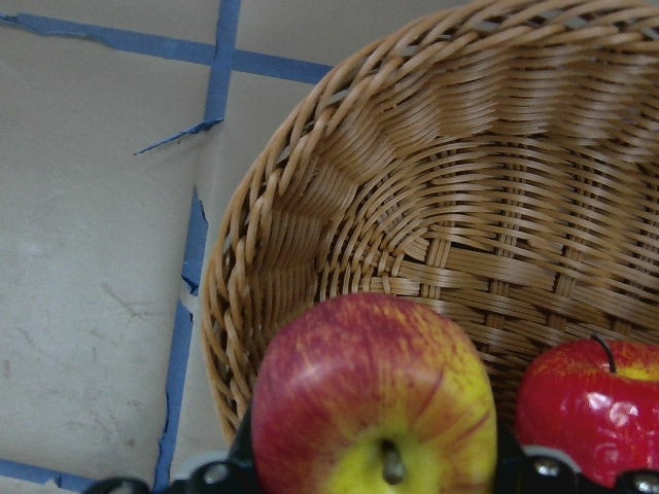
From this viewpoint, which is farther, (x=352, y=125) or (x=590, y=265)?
(x=590, y=265)

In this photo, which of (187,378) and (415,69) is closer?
(415,69)

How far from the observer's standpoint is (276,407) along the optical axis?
4.49 inches

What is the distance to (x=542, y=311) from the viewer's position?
23.3 cm

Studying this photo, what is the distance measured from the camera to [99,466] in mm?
258

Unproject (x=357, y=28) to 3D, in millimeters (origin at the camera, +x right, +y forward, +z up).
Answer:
(10, 225, 102)

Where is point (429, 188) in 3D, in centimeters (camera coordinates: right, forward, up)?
(4.4, 22.4, 2.6)

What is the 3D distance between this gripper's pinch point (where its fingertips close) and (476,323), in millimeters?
96

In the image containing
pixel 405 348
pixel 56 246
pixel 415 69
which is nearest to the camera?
pixel 405 348

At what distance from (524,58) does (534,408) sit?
13.7cm

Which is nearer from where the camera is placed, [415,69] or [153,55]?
[415,69]

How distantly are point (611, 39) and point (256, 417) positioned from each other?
170 millimetres

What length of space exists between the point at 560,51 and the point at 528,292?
0.111 metres

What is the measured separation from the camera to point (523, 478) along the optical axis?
105 millimetres

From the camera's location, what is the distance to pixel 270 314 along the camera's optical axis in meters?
0.201

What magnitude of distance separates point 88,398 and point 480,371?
22.3cm

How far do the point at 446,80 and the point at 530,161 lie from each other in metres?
0.066

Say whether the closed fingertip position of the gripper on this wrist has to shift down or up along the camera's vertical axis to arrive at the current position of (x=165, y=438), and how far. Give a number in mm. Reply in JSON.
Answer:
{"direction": "down", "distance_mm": 44}

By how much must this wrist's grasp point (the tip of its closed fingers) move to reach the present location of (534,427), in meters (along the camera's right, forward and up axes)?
(0.068, 0.029, -0.013)

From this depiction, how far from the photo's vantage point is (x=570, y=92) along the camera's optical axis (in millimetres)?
193

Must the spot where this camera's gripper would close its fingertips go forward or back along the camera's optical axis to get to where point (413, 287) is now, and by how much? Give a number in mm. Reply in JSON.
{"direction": "forward", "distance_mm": 72}

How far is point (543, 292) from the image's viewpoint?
0.753 ft

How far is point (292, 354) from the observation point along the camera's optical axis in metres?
0.117

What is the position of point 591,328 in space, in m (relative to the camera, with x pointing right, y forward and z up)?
(0.125, 0.232, -0.042)

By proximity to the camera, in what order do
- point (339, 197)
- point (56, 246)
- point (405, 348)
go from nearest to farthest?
point (405, 348)
point (339, 197)
point (56, 246)

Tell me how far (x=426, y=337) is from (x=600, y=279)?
153mm

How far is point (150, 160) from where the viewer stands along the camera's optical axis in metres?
0.238
